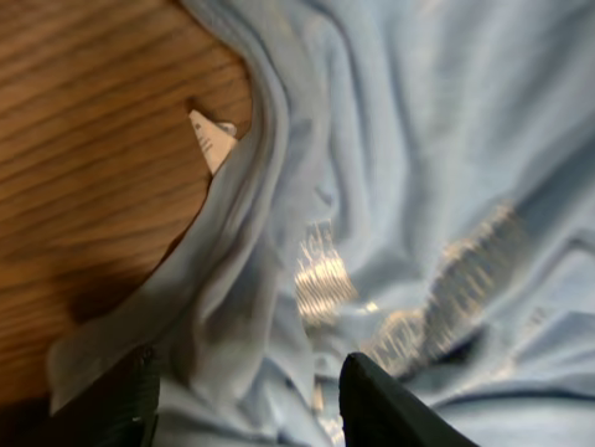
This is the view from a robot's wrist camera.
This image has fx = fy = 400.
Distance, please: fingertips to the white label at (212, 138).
10.0 centimeters.
